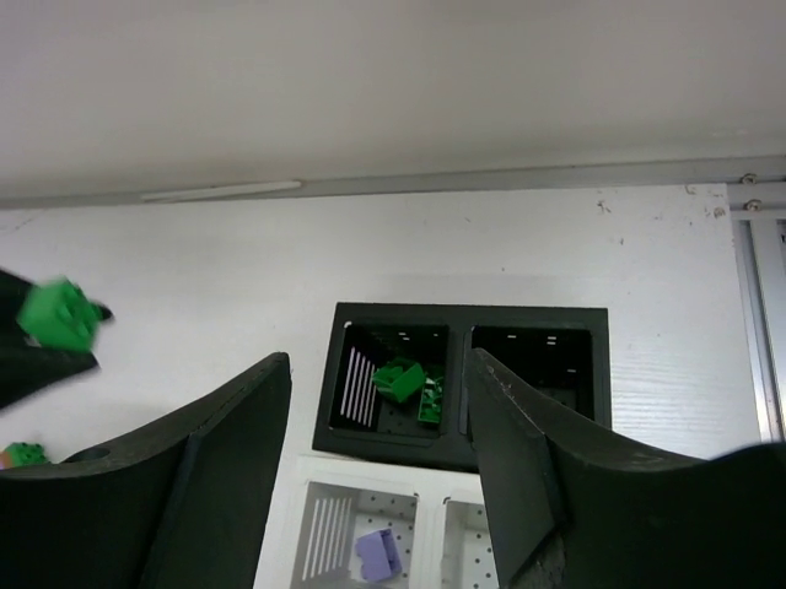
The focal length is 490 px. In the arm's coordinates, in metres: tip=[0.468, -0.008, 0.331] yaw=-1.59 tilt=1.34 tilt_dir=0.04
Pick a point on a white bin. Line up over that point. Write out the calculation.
White bin: pixel (342, 514)
Spot straight below the gripper: (458, 448)
Gap right in the image ≈ -0.101 m
Gap up in the image ≈ -0.035 m
Image right, in the arm's axes = (cos(yaw), sin(yaw)) = (cos(-1.59), sin(-1.59)) = (-0.019, -1.000)
Image up, in the arm's axes = (-sin(yaw), cos(yaw)) = (1.000, -0.019)
Move = gap right * image right + gap up * image up = -0.101 * (-0.019, -1.000) + (-0.035) * (1.000, -0.019) = (-0.033, 0.102) m
New position = tip + move = (0.468, -0.008) + (-0.033, 0.102) = (0.435, 0.094) m
Distance to move = sqrt((-0.033)^2 + 0.102^2) = 0.107 m
Lined up before the move (within 0.02 m)? 0.107 >= 0.02, so no
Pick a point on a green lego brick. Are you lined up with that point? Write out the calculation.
Green lego brick: pixel (58, 315)
Spot straight below the gripper: (458, 448)
Gap right in the image ≈ -0.201 m
Gap up in the image ≈ 0.061 m
Image right, in the arm's axes = (cos(yaw), sin(yaw)) = (cos(-1.59), sin(-1.59)) = (-0.019, -1.000)
Image up, in the arm's axes = (-sin(yaw), cos(yaw)) = (1.000, -0.019)
Move = gap right * image right + gap up * image up = -0.201 * (-0.019, -1.000) + 0.061 * (1.000, -0.019) = (0.065, 0.200) m
New position = tip + move = (0.468, -0.008) + (0.065, 0.200) = (0.533, 0.192) m
Distance to move = sqrt(0.065^2 + 0.200^2) = 0.210 m
Lined up (within 0.02 m)? 0.210 >= 0.02, so no
